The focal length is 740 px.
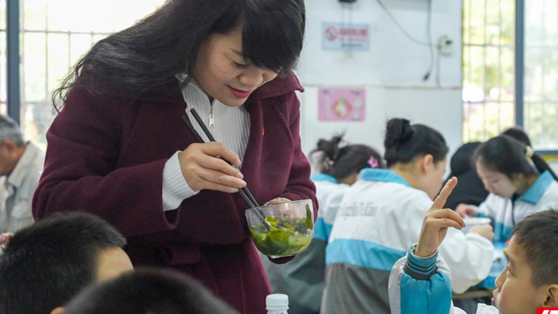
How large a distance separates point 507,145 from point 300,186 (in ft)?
7.54

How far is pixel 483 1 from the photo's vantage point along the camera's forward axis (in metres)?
6.01

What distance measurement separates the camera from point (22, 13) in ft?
17.1

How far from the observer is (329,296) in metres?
2.83

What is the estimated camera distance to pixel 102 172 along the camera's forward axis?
1.44m

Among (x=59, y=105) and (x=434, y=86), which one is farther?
(x=434, y=86)

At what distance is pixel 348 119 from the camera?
524 centimetres

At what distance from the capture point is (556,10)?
248 inches

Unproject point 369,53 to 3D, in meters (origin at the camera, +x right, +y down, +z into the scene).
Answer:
(0.65, -0.74, 5.30)

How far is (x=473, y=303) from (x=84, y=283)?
2354mm

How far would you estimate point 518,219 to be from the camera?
3671 mm

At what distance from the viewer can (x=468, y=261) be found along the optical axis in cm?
258

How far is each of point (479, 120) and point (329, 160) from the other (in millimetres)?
2657

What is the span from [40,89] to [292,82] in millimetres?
4066

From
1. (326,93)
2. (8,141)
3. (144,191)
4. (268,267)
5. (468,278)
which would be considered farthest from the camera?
(326,93)

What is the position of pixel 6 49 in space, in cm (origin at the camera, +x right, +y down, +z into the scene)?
(-186, -74, 517)

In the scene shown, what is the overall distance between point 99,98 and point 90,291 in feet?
2.68

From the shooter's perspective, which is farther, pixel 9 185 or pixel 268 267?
pixel 9 185

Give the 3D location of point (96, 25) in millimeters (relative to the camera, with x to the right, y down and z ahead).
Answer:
(-1292, -925, 5325)

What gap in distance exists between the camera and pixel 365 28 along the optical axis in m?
5.29

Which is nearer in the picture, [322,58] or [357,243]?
[357,243]

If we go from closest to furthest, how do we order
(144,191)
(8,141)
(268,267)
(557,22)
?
(144,191)
(268,267)
(8,141)
(557,22)

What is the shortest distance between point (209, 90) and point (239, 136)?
0.15 meters
